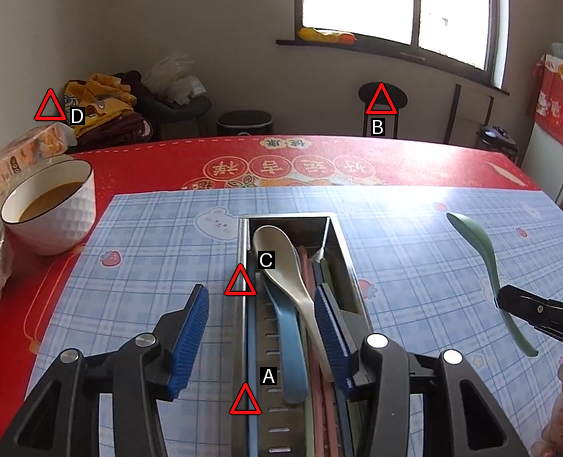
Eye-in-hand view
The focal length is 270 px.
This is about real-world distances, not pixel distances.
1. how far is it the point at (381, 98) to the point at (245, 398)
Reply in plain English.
The point at (381, 98) and the point at (245, 398) sit about 127.3 cm from each other.
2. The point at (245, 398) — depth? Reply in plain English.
The camera depth at the point at (245, 398) is 13.7 cm.
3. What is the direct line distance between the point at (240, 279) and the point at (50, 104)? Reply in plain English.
Straight-line distance, the point at (240, 279) to the point at (50, 104): 85.7 cm.
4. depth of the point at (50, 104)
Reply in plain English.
From the look of it, the point at (50, 104) is 52.7 cm from the camera.
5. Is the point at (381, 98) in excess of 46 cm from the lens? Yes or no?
yes
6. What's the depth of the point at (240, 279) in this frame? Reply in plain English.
Measured from the camera, the point at (240, 279) is 20.1 cm away.
